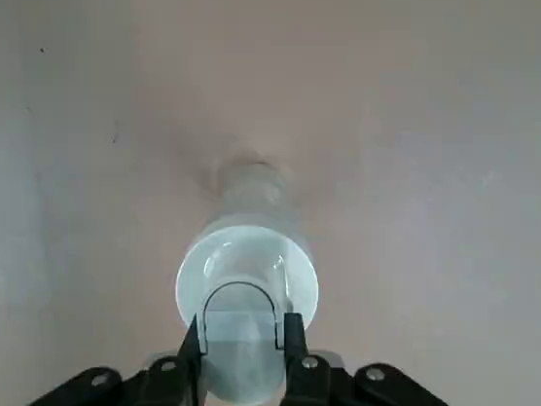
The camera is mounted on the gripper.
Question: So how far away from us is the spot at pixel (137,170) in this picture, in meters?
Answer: 0.366 m

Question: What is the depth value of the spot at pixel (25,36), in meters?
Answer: 0.338 m

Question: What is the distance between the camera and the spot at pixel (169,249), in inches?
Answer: 15.1 in

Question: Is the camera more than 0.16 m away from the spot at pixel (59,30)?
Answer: yes

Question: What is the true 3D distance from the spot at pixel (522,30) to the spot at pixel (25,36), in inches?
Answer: 17.8 in

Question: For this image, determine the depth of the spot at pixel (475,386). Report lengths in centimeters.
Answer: 42.2 cm

